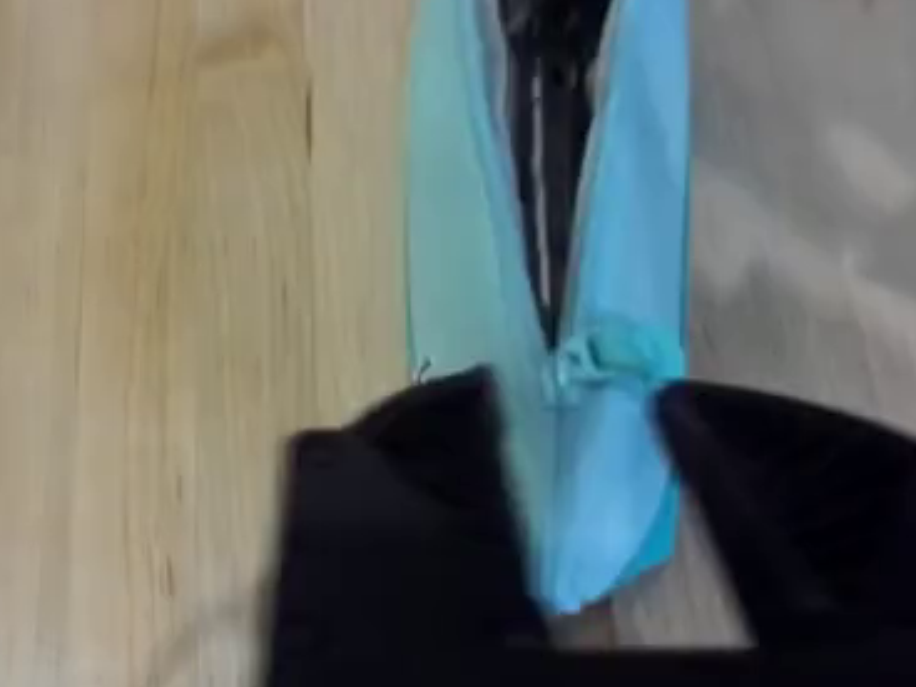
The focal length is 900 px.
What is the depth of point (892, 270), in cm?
30.0
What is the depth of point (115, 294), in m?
0.349
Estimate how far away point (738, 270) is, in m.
0.309
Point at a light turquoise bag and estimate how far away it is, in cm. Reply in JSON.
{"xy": [583, 377], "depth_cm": 22.4}
